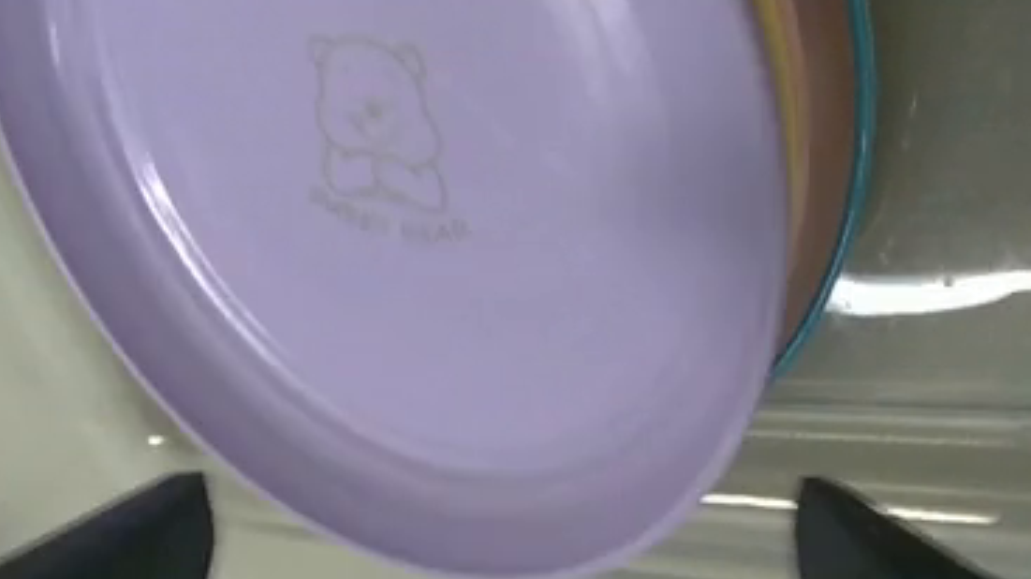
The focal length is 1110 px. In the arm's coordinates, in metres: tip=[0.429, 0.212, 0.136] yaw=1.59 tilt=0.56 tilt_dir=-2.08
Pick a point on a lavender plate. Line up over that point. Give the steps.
Lavender plate: at (369, 63)
Where the gripper would land: (693, 277)
Error right in the image ≈ -0.069 m
Error up in the image ≈ 0.027 m
Image right, in the arm's axes = (cos(yaw), sin(yaw)) = (cos(1.59), sin(1.59)) = (-0.019, 1.000)
Image up, in the arm's axes = (-sin(yaw), cos(yaw)) = (-1.000, -0.019)
Move = error right × image right + error up × image up = -0.069 × (-0.019, 1.000) + 0.027 × (-1.000, -0.019) = (-0.026, -0.070) m
New position = tip + move = (0.429, 0.212) + (-0.026, -0.070) = (0.403, 0.142) m
Distance to move = √((-0.026)² + (-0.070)²) = 0.075 m
Already lined up (within 0.02 m)? 0.075 ≥ 0.02, so no
